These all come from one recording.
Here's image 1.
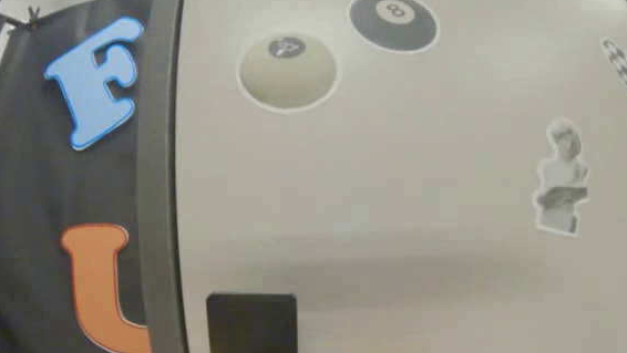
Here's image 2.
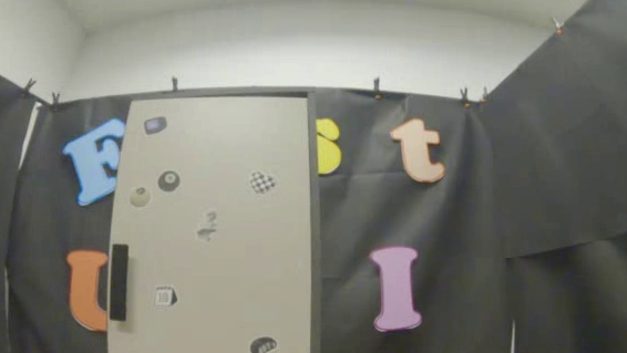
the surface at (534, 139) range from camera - 108.5 cm
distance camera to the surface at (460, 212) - 123.5 cm
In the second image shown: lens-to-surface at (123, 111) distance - 129.9 cm
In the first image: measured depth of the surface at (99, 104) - 78.4 cm
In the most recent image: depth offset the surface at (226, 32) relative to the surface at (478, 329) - 119.5 cm
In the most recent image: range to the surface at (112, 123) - 126.2 cm
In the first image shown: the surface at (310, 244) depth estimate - 13.7 cm
